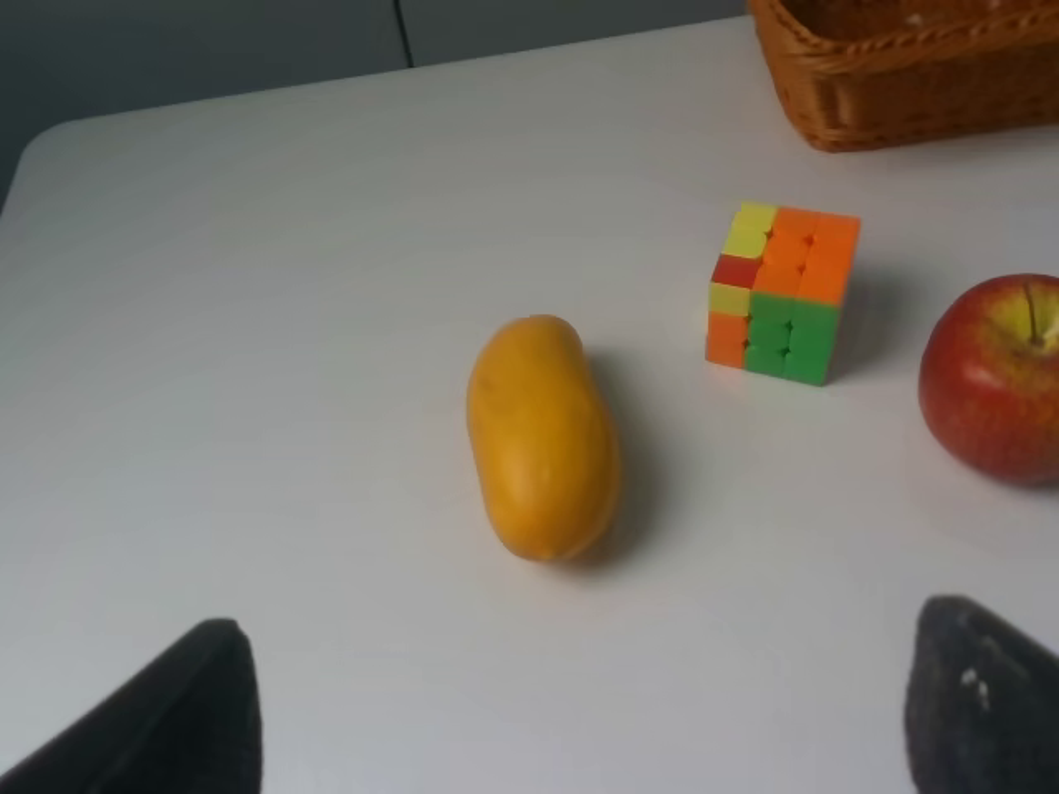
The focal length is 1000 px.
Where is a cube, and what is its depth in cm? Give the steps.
Position in the image: (785, 263)
Endpoints: (760, 373), (795, 209)
Size in pixels = sqrt((795 - 760)^2 + (373 - 209)^2) = 168 px
Real size ≈ 7.7 cm
Distance from the camera = focal length * real size / size in pixels = 1000 * 7.7 / 168 = 45.8 cm
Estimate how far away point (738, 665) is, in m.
0.390
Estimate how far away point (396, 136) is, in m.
0.632
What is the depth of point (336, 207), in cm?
59.1
